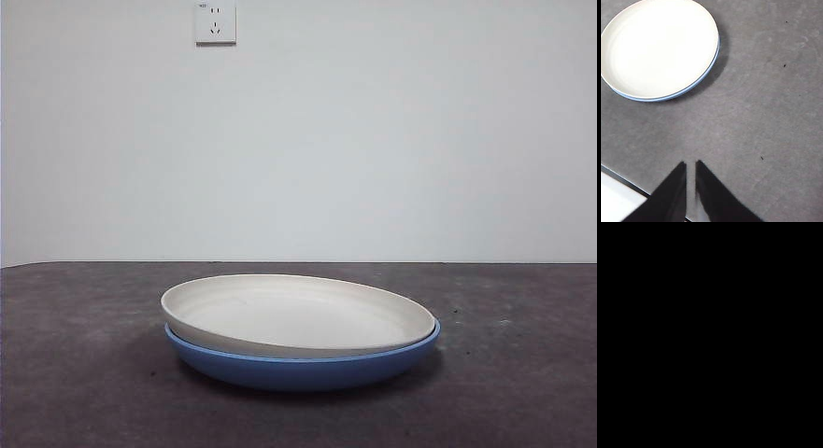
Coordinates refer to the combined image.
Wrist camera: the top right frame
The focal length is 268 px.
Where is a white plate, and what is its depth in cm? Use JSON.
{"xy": [656, 47], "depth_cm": 46.1}
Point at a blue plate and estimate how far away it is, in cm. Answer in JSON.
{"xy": [694, 84], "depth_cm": 39.6}
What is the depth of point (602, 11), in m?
0.556
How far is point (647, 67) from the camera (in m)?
0.444
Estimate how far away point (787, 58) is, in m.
0.406
